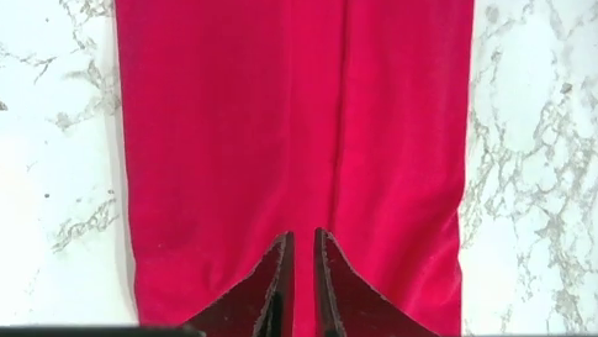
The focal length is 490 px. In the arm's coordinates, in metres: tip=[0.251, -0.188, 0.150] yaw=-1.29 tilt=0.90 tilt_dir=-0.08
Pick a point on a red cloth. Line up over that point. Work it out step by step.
Red cloth: pixel (294, 19)
Spot straight below the gripper: (209, 206)
Error right in the image ≈ 0.051 m
Error up in the image ≈ 0.109 m
Image right, in the arm's axes = (cos(yaw), sin(yaw)) = (cos(-1.29), sin(-1.29)) = (0.277, -0.961)
Image up, in the arm's axes = (-sin(yaw), cos(yaw)) = (0.961, 0.277)
Move = error right * image right + error up * image up = 0.051 * (0.277, -0.961) + 0.109 * (0.961, 0.277) = (0.119, -0.019) m
Goal = tip + move = (0.251, -0.188) + (0.119, -0.019) = (0.370, -0.207) m
Length of the move = sqrt(0.119^2 + (-0.019)^2) = 0.121 m
Lined up before moving (within 0.02 m)? 0.121 >= 0.02, so no
